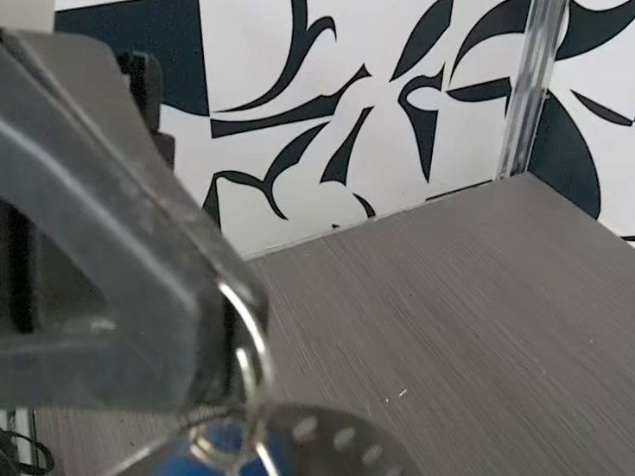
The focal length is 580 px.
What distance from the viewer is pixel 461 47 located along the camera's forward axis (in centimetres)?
79.2

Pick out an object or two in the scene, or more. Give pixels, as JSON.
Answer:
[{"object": "small wire ring", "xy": [253, 339]}]

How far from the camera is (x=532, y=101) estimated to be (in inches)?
34.08

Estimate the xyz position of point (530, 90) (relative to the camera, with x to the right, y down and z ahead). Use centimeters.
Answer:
(30.5, -19.9, 85.6)

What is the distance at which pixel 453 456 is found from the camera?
1.709ft

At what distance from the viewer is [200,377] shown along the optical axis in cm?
7.0

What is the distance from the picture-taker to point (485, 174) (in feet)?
3.096

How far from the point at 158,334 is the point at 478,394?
548 mm

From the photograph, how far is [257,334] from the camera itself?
0.070 m

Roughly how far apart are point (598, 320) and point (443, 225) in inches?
8.47

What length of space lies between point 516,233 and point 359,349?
289mm

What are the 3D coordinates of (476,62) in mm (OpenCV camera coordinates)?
(217, -226, 815)

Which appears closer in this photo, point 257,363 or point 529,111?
point 257,363

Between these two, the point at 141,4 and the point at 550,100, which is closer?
the point at 141,4

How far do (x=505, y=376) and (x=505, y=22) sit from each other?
460 millimetres

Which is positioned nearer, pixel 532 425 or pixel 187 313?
pixel 187 313

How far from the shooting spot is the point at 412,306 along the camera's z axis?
663mm

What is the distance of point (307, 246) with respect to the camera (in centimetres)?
74.4
